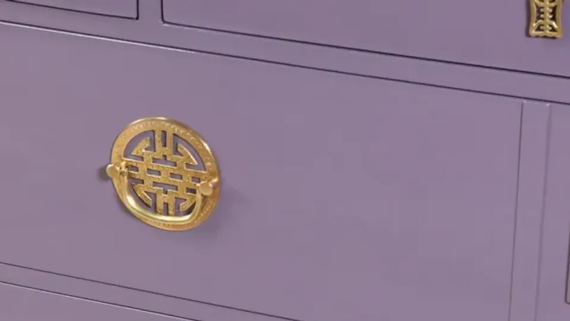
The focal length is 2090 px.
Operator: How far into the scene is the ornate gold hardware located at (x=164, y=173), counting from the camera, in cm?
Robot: around 143.0 cm
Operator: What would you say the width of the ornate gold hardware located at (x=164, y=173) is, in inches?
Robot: around 3.2 in
